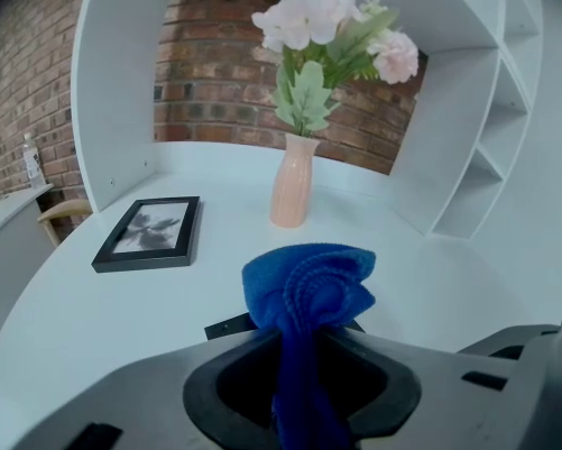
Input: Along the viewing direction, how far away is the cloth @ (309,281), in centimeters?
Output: About 10.0 cm
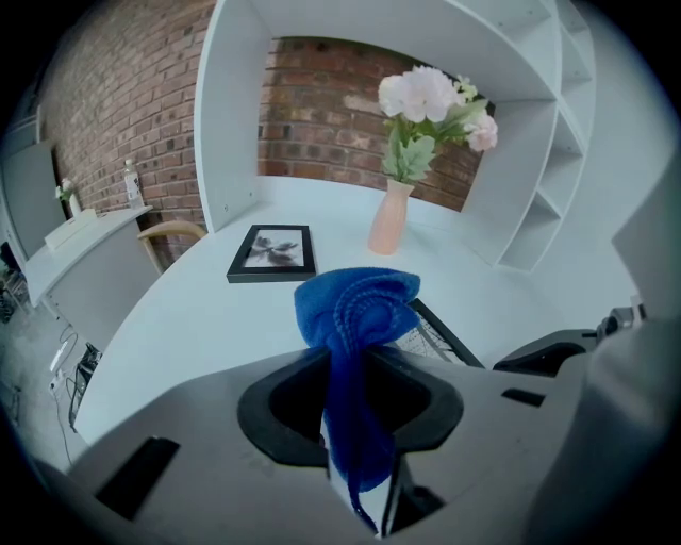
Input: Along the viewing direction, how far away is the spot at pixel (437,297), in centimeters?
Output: About 22.0 cm
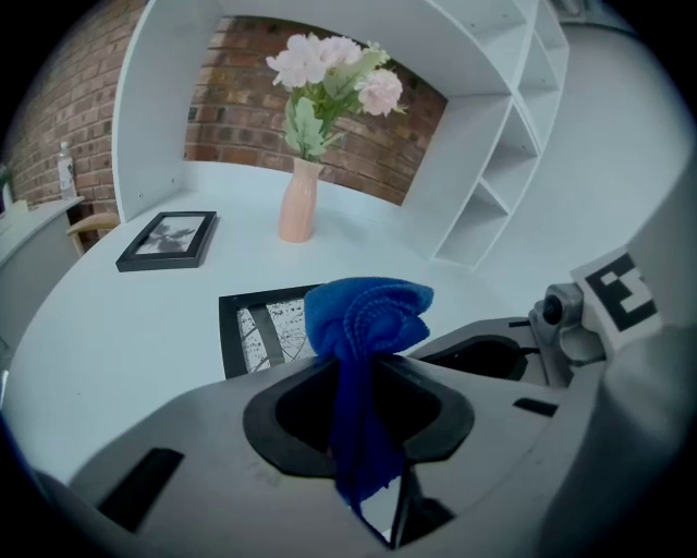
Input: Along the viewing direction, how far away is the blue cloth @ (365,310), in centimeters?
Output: About 10.5 cm
